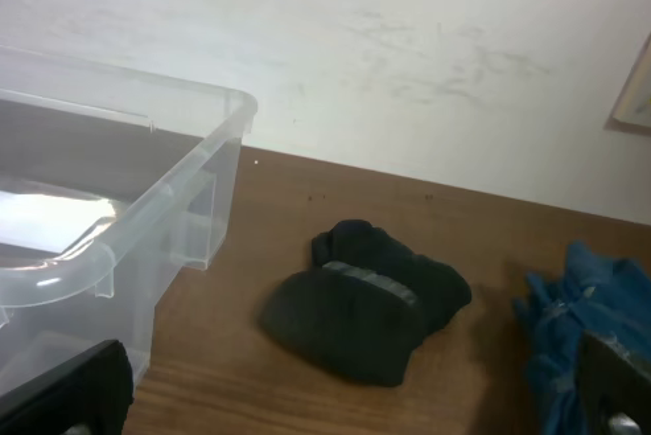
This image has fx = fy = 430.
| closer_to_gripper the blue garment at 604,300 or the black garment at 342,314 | The black garment |
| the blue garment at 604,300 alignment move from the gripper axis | 217 mm right, then 141 mm down |
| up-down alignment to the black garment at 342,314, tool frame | 122 mm down |
